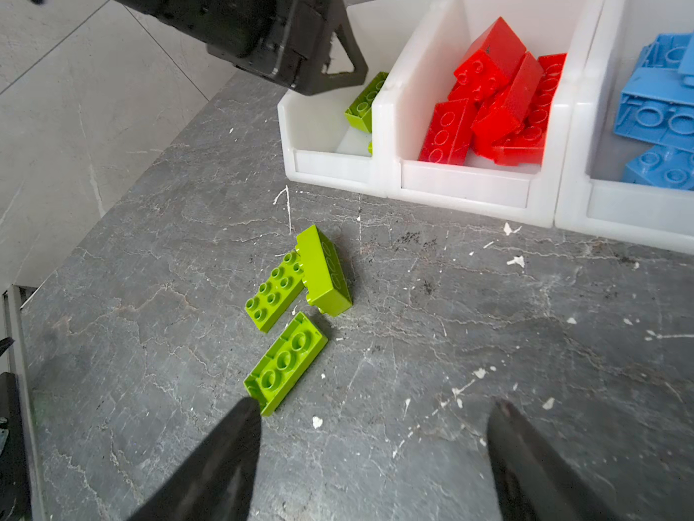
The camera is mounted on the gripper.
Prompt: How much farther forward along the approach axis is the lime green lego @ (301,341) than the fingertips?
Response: Close to 5.0 inches.

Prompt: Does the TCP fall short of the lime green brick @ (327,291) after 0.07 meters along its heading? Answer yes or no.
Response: yes

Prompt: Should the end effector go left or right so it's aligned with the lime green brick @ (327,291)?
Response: From what I can see, left.

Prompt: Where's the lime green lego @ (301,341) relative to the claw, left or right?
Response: Looks like left.

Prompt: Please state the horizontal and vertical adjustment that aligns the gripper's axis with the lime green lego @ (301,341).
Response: It's 2.1 inches left and 4.0 inches down in the gripper's frame.

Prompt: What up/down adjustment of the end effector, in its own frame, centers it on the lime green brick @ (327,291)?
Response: Move 2.4 inches down.

